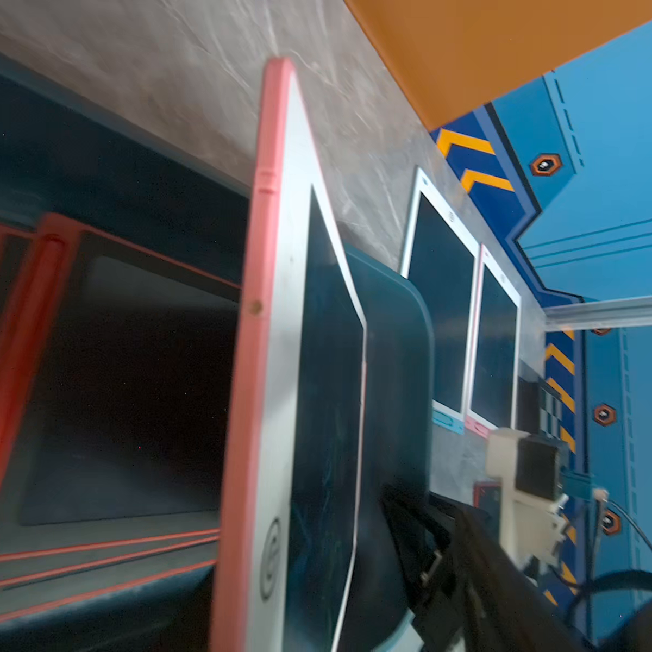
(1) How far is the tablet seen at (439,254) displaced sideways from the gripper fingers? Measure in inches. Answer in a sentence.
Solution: Seen from the wrist camera, the tablet seen at (439,254) is offset from the fingertips by 3.9 inches to the right.
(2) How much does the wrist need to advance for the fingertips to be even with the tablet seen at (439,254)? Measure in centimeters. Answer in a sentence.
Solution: Measured along the approach axis, the fingertips are short of the tablet seen at (439,254) by 41.1 centimeters.
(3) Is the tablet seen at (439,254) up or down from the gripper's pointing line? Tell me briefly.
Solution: Go down.
